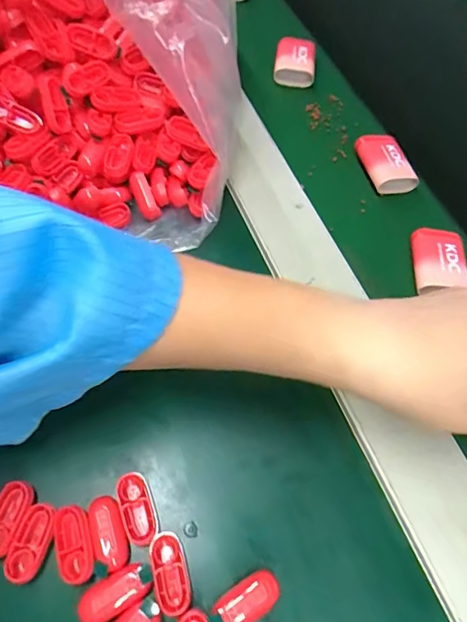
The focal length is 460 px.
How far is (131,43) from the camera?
0.32 meters

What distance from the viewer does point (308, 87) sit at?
0.41 m

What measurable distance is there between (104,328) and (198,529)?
12.4 cm

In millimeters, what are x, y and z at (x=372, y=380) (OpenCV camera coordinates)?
(59, 30, 195)

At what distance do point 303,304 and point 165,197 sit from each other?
16.2 cm

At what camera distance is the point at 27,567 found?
0.711 feet

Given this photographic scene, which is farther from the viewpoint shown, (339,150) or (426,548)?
(339,150)

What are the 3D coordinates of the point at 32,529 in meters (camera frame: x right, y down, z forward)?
(-0.097, 0.106, 0.222)

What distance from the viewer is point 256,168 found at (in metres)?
0.33

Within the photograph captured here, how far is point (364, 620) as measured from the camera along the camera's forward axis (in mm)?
217

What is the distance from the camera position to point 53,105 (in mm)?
294

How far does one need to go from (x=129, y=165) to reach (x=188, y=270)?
143 mm

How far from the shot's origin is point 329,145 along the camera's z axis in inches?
14.81

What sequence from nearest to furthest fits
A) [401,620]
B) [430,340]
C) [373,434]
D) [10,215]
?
[10,215] → [430,340] → [401,620] → [373,434]

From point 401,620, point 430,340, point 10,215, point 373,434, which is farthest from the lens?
point 373,434

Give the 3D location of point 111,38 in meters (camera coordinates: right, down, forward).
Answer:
(-0.083, -0.186, 0.312)

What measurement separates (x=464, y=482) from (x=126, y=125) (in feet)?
0.99

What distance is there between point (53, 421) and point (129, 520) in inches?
2.76

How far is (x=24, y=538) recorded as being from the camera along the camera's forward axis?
220 mm

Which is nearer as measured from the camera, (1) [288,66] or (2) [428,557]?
(2) [428,557]

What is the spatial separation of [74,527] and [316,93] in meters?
0.38

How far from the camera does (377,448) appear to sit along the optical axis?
0.25 m

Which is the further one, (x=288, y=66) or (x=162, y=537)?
(x=288, y=66)
